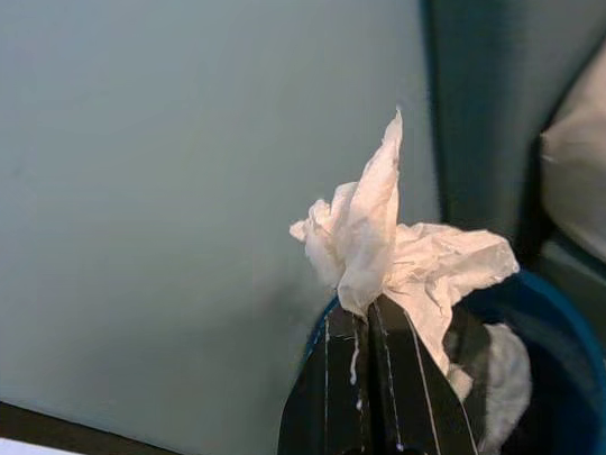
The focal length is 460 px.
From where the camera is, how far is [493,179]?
19.35 inches

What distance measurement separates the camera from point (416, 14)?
1.293 ft

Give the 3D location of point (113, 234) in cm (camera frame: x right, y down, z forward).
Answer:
(-11.8, 0.4, 29.6)

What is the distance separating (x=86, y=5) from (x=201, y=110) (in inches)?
3.42

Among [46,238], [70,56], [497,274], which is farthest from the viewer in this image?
[46,238]

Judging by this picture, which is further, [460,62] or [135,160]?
[460,62]

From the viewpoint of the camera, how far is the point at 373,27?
366 millimetres

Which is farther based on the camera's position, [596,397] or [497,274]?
[596,397]

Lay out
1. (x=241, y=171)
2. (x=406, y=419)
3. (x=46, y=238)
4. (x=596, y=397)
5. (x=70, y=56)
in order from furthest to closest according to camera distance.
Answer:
(x=596, y=397)
(x=241, y=171)
(x=46, y=238)
(x=70, y=56)
(x=406, y=419)

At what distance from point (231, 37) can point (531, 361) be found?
49.0cm

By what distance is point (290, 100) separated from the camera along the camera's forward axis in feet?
1.125

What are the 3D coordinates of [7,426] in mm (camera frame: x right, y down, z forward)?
(-195, 131, 313)

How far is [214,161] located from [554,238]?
43.1 cm

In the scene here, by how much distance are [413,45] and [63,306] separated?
1.140ft

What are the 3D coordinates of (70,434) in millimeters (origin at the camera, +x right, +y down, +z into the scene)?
(-177, 157, 357)

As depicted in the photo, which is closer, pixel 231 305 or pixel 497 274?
pixel 497 274

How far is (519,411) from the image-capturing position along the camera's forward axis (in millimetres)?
510

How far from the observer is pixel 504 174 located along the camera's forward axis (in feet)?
1.591

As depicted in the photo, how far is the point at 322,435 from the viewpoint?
6.9 centimetres

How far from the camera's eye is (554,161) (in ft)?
1.497

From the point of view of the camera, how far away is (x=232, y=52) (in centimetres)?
29.0

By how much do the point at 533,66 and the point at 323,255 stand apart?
1.231ft

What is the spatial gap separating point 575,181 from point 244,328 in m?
0.363
